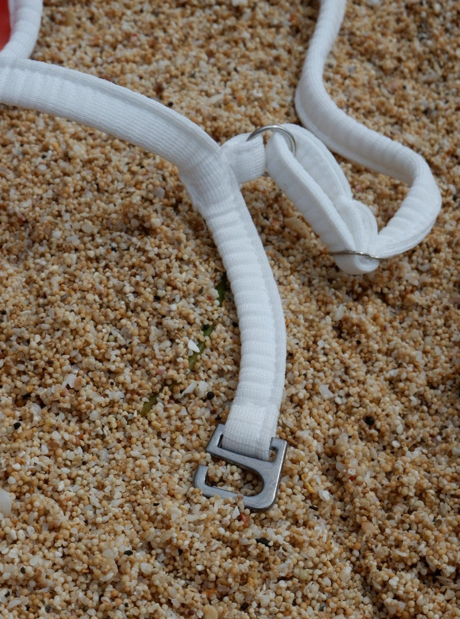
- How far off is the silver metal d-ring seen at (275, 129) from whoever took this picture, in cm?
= 28.2
